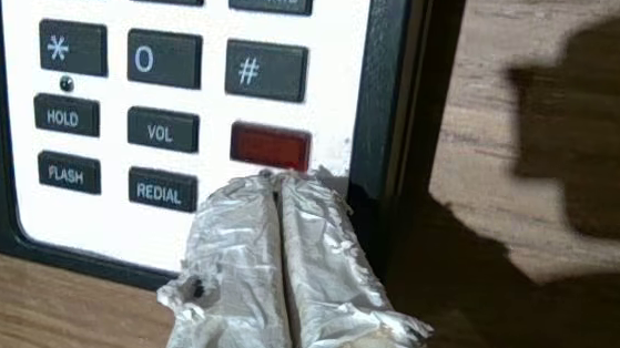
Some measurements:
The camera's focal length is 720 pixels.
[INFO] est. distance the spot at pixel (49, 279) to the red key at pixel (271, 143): 10.0cm
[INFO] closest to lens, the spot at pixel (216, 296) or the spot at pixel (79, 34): the spot at pixel (216, 296)
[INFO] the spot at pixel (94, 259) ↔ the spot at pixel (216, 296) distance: 7.1cm
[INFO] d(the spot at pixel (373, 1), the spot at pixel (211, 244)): 5.0cm
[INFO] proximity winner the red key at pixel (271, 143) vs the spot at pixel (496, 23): the red key at pixel (271, 143)
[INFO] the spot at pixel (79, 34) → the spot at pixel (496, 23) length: 8.6cm
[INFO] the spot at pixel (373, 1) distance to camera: 12.4cm
